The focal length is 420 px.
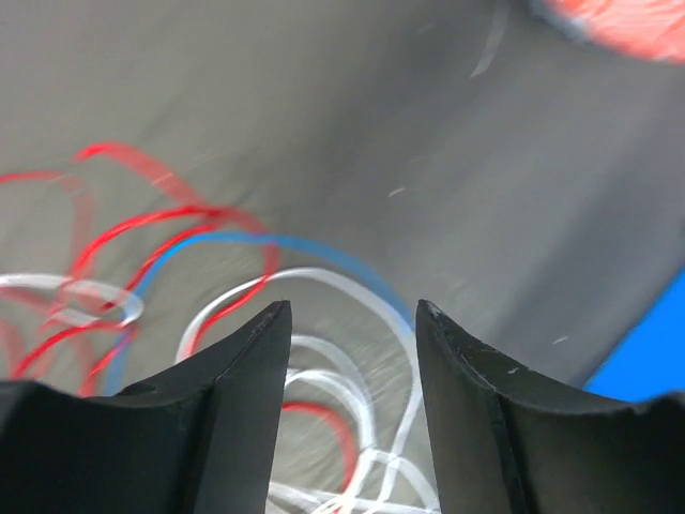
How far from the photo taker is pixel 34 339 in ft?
0.620

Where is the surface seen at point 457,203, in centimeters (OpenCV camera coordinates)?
(4.7, -2.3, 17.9)

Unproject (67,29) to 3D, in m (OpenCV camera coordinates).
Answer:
(-0.108, -0.088, 0.159)

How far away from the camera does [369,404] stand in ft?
0.657

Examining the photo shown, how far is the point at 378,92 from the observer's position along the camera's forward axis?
167 millimetres

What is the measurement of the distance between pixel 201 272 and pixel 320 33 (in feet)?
0.361

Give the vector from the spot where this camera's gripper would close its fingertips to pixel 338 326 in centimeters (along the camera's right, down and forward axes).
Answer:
(-0.5, 1.2, 4.1)

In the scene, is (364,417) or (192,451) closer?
(192,451)

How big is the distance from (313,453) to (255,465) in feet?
0.392

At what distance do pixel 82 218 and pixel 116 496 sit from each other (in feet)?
0.528

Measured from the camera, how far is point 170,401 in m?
0.061

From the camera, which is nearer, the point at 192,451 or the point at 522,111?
the point at 192,451

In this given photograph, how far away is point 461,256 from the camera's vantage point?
18.4 cm

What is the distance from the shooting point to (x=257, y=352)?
0.324 feet

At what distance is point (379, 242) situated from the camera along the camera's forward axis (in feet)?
0.597

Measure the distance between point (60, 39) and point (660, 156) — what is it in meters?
0.249

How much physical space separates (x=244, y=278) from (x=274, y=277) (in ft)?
0.043

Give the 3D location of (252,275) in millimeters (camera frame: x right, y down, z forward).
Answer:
(-42, 8, 184)

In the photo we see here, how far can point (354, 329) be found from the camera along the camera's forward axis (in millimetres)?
191

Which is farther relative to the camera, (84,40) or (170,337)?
(170,337)

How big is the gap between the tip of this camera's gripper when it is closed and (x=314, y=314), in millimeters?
43

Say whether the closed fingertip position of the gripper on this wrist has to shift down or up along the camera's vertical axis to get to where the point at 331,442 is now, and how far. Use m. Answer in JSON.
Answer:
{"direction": "down", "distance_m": 0.072}

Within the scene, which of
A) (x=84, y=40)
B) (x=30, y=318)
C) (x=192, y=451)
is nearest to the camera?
(x=192, y=451)

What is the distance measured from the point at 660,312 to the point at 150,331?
0.770ft

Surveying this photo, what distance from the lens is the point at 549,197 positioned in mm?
179

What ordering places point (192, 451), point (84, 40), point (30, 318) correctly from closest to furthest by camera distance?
point (192, 451) → point (84, 40) → point (30, 318)

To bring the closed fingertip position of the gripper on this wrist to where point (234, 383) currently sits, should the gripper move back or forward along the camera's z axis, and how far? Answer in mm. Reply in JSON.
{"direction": "back", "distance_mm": 68}
